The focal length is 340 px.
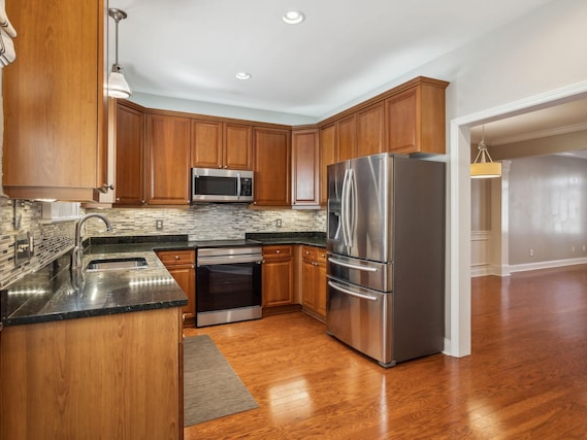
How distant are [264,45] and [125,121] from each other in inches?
67.4

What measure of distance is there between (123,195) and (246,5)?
90.8 inches

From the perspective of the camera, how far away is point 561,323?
3901 millimetres

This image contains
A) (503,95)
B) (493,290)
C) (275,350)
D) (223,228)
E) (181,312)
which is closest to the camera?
(181,312)

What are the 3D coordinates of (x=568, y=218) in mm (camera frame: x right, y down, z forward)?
(6496, -25, 8140)

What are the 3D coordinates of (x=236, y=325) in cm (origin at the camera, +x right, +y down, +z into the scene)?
(-65, 119, 390)

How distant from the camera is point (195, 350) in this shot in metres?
3.13

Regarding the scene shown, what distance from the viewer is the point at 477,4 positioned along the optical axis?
2.39m

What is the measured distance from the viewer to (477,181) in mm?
6963

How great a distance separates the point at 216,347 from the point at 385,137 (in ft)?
8.42

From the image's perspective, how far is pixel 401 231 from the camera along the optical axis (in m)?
2.86

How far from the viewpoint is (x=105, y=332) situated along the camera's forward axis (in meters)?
1.37

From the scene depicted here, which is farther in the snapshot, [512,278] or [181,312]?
[512,278]

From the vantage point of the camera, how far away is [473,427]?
202cm

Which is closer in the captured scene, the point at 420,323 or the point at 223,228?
the point at 420,323

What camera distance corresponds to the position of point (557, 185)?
7.91 meters

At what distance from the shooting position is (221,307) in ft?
12.8

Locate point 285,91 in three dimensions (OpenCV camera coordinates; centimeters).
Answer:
(-10, -153, 409)

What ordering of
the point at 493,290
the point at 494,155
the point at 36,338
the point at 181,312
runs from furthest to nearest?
the point at 494,155
the point at 493,290
the point at 181,312
the point at 36,338

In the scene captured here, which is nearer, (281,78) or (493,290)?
(281,78)

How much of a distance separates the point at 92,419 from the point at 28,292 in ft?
2.00

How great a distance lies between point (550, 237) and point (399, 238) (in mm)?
6941

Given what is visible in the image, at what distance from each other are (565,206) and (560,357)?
6.69 metres
